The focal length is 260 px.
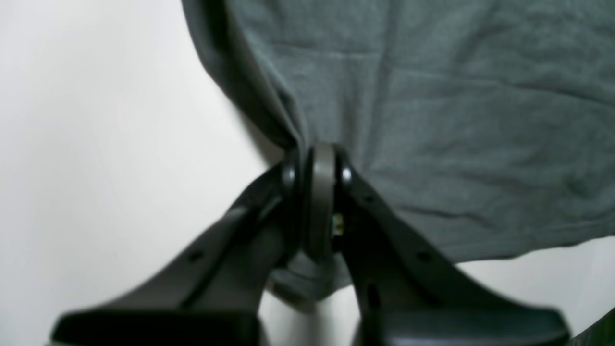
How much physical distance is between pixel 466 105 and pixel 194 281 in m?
0.16

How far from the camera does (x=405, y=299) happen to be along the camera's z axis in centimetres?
6.0

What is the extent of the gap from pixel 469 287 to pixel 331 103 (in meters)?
0.10

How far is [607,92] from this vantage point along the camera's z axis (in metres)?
0.17

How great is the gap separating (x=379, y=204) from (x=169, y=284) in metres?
0.06

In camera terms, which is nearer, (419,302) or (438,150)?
(419,302)

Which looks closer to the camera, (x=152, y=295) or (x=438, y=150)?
(x=152, y=295)

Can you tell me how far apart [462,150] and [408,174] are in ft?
0.12

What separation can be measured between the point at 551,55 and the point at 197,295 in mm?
225

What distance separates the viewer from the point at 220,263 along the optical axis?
63mm

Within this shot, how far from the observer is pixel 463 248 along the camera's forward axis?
154 mm

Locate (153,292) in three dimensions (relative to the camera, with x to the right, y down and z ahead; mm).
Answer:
(-32, 24, 52)

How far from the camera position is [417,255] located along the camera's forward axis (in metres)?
0.06

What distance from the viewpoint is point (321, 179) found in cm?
9.5

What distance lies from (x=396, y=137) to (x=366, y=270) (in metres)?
0.08

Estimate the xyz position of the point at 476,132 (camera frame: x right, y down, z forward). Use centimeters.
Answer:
(9.6, -2.5, 15.2)

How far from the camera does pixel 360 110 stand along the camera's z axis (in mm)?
135

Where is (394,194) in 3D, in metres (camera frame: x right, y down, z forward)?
(0.045, 0.010, 0.144)

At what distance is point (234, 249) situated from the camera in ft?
0.23

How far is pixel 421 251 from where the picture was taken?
0.07 meters
